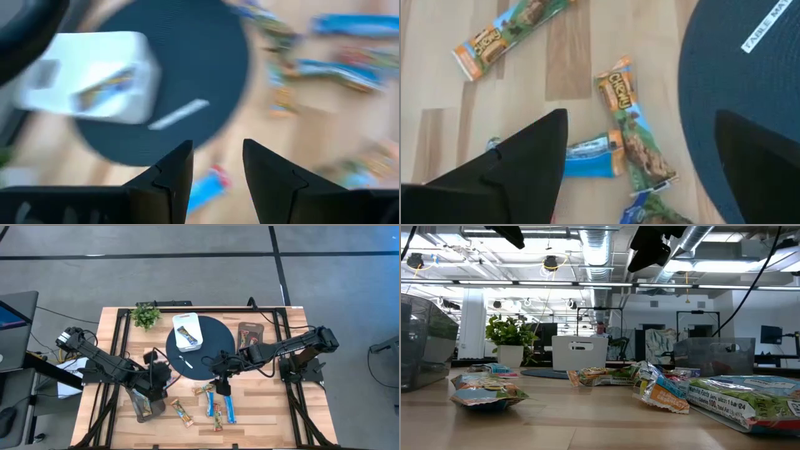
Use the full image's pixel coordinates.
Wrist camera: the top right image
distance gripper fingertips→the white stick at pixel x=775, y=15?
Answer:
25.2 centimeters
